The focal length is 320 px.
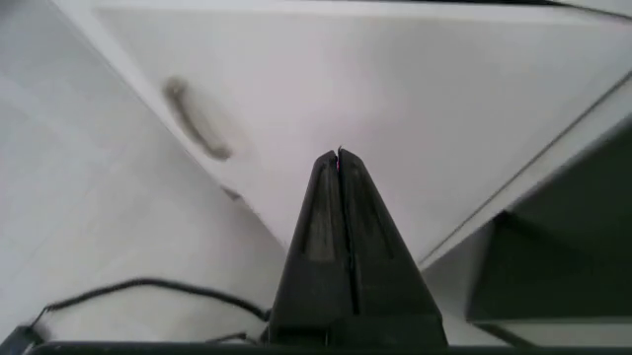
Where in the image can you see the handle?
(197, 123)

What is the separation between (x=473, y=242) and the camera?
997 mm

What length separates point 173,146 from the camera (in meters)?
1.131

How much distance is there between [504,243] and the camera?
0.866 meters

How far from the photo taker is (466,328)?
2.971ft

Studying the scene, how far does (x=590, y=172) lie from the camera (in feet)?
1.987

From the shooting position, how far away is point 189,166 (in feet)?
3.551
